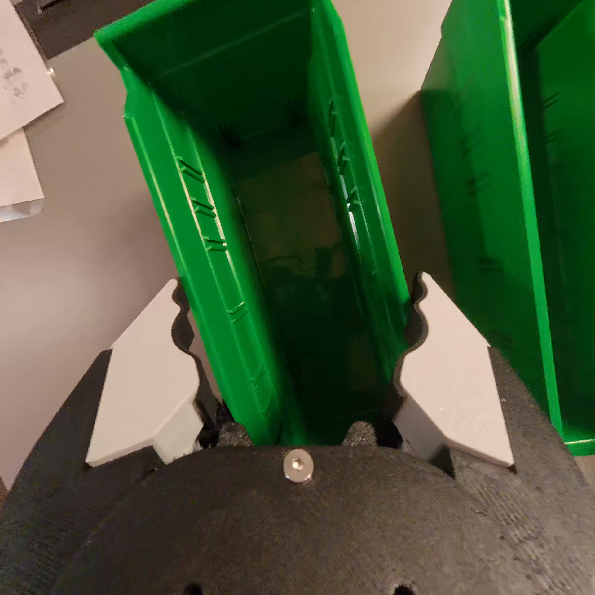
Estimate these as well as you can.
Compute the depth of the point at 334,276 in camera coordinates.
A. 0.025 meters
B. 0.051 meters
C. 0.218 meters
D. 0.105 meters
C.
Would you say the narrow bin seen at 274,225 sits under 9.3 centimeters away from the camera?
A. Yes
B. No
B.
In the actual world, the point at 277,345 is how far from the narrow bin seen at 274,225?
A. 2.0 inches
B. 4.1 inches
B.
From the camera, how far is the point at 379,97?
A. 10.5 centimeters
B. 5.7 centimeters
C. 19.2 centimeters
C.
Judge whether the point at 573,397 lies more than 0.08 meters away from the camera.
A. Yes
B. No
A.
